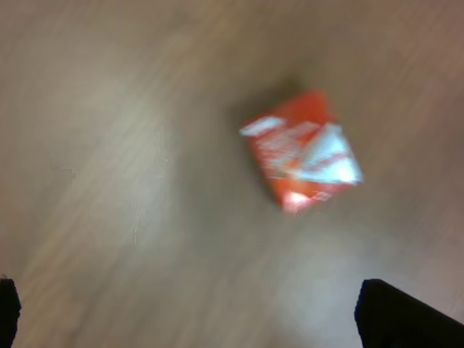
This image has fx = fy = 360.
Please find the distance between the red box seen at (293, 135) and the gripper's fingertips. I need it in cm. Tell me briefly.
My estimate: 22.5 centimetres.
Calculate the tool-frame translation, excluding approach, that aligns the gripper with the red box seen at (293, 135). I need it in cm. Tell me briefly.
Move 9.0 centimetres to the right and 2.5 centimetres down.
